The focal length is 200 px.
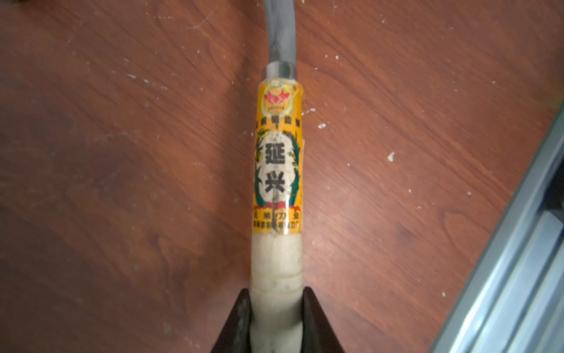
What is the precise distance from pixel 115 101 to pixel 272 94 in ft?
0.339

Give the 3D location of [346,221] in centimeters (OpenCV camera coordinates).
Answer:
(4.9, 2.6, 14.1)

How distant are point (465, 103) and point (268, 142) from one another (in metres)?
0.170

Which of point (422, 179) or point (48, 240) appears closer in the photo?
point (48, 240)

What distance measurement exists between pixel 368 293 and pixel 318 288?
0.126 feet

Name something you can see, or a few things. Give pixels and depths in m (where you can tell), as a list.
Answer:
- held sickle (277,183): 0.084 m
- grey blade (280,27)

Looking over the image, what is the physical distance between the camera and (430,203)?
0.492 feet

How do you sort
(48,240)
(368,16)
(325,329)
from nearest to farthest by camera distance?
(325,329) < (48,240) < (368,16)

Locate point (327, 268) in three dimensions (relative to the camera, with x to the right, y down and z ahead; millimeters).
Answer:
(35, 56, 139)

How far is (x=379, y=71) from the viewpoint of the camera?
145mm

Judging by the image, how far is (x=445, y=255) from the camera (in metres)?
0.151

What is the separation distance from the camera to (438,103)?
151 mm

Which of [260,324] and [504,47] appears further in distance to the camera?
[504,47]

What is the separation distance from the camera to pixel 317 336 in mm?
66

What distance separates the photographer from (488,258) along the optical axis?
156 millimetres

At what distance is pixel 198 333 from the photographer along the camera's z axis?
5.02 inches

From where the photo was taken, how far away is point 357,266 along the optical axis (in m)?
0.142

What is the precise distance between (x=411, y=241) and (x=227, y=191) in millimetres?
139
